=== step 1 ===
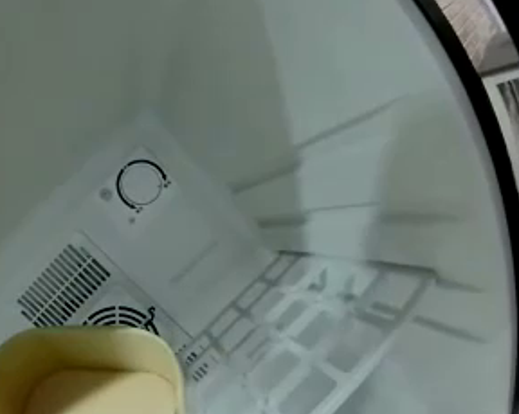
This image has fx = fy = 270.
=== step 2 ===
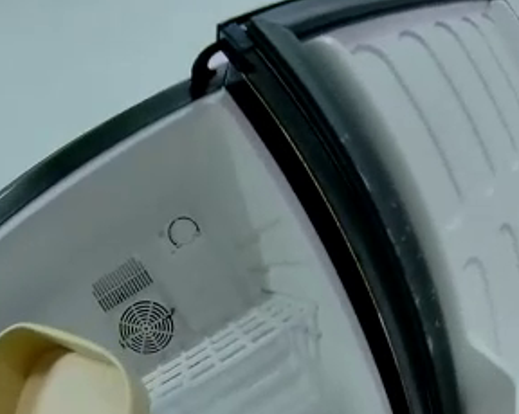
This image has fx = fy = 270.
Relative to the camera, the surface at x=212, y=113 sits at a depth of 0.225 metres.
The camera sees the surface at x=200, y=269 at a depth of 0.395 metres.
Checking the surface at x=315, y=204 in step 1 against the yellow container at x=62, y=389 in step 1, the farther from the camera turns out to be the surface at x=315, y=204 in step 1.
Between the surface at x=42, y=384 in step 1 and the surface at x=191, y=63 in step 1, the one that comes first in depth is the surface at x=42, y=384 in step 1.
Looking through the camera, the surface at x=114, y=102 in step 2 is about 0.524 metres away.
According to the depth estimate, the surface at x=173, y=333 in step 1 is 0.231 metres from the camera.
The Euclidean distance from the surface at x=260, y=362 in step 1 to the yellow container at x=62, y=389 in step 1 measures 0.126 metres.
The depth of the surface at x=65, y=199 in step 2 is 0.181 metres.
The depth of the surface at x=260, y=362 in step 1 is 0.161 metres.
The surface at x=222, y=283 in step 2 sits 0.397 metres from the camera.
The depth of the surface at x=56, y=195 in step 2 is 0.171 metres.
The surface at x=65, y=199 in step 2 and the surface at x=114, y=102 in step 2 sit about 0.430 metres from each other.
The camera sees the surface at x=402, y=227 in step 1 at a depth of 0.145 metres.
